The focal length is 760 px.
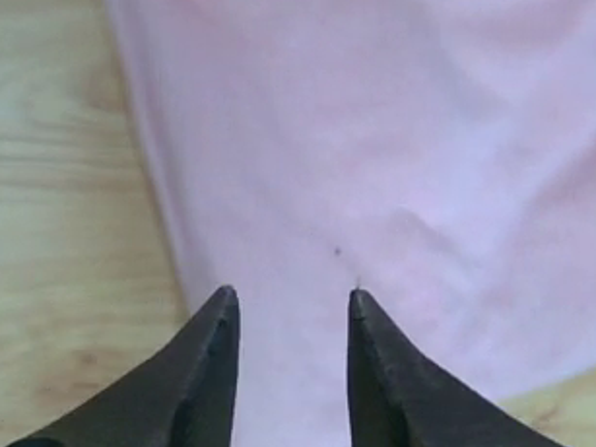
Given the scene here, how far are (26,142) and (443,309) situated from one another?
0.16 m

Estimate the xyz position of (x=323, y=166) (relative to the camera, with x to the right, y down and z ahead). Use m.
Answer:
(0.009, -0.020, 0.262)

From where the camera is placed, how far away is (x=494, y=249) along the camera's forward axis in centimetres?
29.0

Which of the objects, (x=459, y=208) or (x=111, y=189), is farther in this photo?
(x=459, y=208)

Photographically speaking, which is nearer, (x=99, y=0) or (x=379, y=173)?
(x=99, y=0)

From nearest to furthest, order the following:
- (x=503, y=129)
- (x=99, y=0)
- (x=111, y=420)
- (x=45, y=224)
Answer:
(x=111, y=420) < (x=99, y=0) < (x=45, y=224) < (x=503, y=129)

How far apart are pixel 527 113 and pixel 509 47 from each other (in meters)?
0.03

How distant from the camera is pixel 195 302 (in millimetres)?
271

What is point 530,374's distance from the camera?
316 mm

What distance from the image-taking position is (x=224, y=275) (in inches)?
10.61

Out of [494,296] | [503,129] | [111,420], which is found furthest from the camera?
[494,296]

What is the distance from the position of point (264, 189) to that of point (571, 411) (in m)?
0.18

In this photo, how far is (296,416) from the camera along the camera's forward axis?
299mm

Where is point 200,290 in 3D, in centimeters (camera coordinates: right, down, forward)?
(-3.4, 2.4, 27.0)

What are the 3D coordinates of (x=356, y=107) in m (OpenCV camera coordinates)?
(0.020, -0.039, 0.257)

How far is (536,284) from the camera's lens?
0.30 m

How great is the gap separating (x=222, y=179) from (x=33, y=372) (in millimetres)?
96

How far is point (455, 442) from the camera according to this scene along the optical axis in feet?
0.26

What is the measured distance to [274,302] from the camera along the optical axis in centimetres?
27.8

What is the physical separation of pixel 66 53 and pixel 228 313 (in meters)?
0.13

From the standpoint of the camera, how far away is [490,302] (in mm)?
298

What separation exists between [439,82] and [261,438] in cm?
15.1

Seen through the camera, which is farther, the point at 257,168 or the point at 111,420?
the point at 257,168
